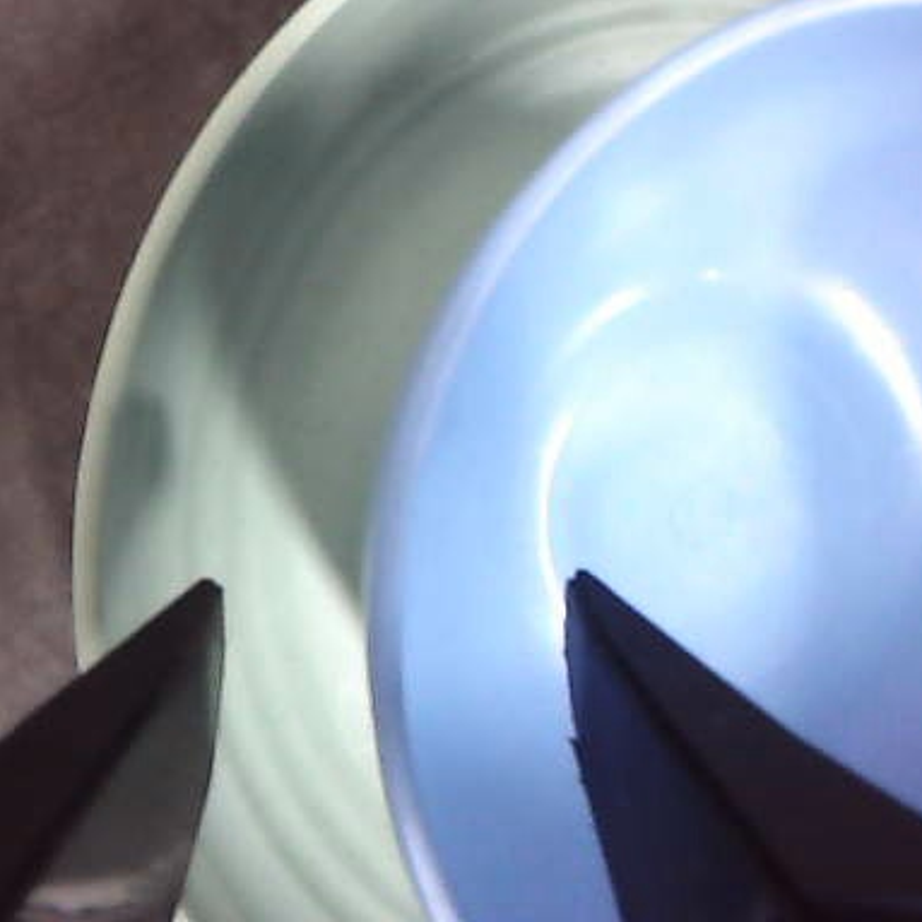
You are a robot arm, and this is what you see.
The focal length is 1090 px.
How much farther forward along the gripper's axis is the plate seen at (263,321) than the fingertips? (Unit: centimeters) 3.6 cm
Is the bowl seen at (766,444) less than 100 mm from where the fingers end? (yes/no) yes
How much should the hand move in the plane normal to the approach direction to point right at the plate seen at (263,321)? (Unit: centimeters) 1.9 cm left, 2.2 cm up
